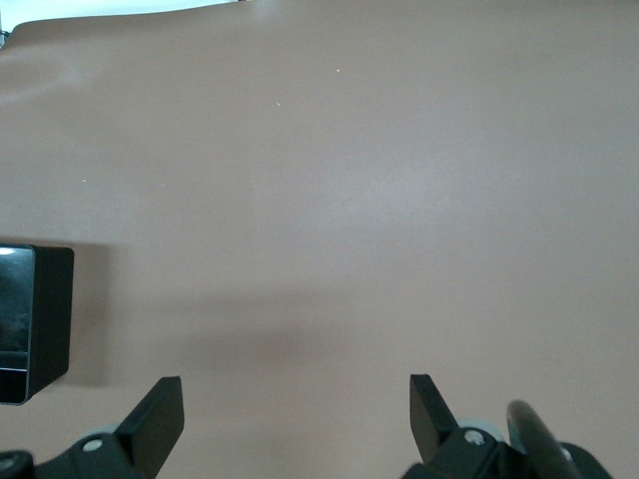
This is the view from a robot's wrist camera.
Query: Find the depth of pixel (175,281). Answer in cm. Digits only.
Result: 66.5
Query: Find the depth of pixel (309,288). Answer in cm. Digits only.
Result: 65.6
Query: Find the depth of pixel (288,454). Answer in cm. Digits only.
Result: 66.1
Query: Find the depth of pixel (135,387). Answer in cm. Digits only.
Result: 67.0
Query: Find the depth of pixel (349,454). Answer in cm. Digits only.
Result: 65.7
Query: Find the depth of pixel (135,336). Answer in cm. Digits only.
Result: 66.9
